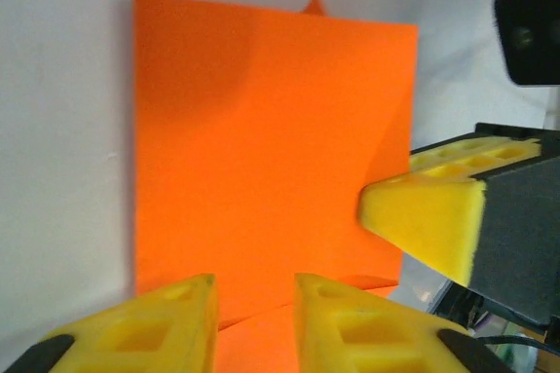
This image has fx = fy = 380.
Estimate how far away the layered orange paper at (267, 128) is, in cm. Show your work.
Physical span ≈ 9.6 cm
Opposite edges: (255, 315), (275, 11)
Span in pixels = √((275 - 255)² + (315 - 11)²) = 305 px
Distance from the camera = focal length × physical span / span in pixels = 380 × 9.6 / 305 = 12.0 cm
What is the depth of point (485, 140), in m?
0.16
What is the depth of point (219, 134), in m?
0.10
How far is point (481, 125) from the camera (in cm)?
18.5
